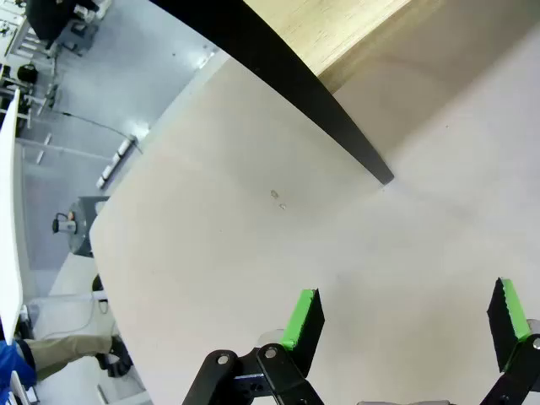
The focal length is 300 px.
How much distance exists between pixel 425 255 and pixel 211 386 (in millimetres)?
195

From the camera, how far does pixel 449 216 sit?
8.67 inches

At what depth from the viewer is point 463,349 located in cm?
20.6

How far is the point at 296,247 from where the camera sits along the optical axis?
0.752 feet

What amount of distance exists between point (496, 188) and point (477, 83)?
0.106 meters

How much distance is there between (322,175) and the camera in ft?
0.767

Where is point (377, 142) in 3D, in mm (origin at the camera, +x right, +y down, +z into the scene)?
(82, -62, 233)

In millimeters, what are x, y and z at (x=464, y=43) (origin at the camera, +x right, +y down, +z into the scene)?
(195, -181, 236)

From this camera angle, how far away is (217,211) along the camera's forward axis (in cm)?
23.8

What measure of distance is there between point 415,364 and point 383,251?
0.321 ft

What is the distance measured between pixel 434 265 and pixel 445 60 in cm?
19.4

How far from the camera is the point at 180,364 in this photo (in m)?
0.226

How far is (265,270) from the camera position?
229 mm

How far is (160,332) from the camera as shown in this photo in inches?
9.08

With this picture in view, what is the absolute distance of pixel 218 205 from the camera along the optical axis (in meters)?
0.238

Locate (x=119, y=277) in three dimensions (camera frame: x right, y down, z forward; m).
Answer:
(-0.137, 0.051, 0.239)

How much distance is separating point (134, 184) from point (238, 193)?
0.095 m

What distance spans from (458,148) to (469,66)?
0.320ft
